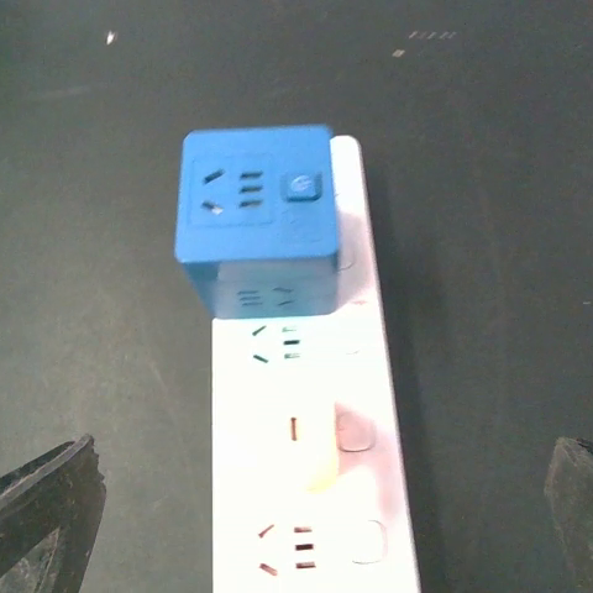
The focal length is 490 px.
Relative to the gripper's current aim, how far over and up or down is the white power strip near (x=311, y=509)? 0.4 cm left, 8.8 cm down
